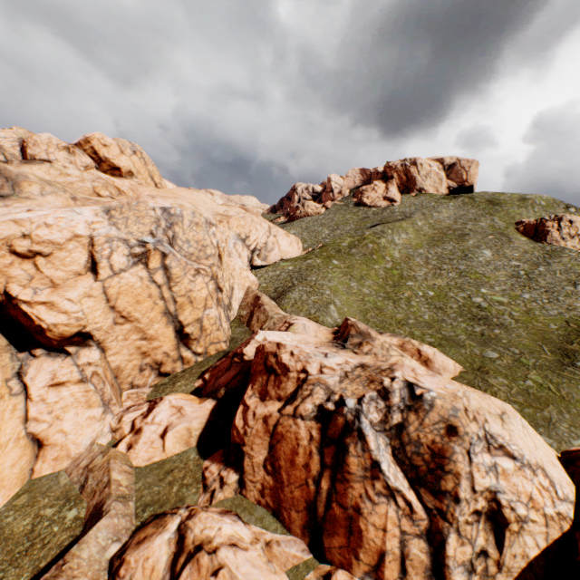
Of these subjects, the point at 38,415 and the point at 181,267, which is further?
the point at 181,267

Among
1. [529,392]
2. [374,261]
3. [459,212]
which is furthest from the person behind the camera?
[459,212]

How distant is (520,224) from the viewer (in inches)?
2462

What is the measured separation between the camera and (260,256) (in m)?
47.7

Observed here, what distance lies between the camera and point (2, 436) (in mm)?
16562

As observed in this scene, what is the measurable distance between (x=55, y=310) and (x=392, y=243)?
163ft

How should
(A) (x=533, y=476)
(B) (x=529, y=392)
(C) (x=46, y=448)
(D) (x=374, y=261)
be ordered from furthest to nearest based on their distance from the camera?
1. (D) (x=374, y=261)
2. (B) (x=529, y=392)
3. (C) (x=46, y=448)
4. (A) (x=533, y=476)

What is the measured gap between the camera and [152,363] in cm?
2469

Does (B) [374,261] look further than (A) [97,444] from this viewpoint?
Yes

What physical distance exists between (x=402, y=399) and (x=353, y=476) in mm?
4476

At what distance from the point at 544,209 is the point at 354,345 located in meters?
74.7

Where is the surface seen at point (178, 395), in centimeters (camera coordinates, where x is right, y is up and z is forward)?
(-858, -816, 2242)

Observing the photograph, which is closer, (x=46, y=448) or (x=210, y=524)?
(x=210, y=524)

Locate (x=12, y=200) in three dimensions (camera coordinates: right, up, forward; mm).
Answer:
(-23826, 7657, 24875)

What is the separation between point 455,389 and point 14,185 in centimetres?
3818

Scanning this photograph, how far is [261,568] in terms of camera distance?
1196cm

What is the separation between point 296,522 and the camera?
13734 millimetres

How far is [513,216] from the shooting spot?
67.7m

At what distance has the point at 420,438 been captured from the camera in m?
13.7

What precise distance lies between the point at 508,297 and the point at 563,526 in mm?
33130

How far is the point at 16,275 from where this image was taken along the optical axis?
1855 cm

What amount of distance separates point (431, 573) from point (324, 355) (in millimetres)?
10616

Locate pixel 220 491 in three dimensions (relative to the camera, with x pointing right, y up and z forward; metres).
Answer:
(-3.68, -10.71, 15.41)
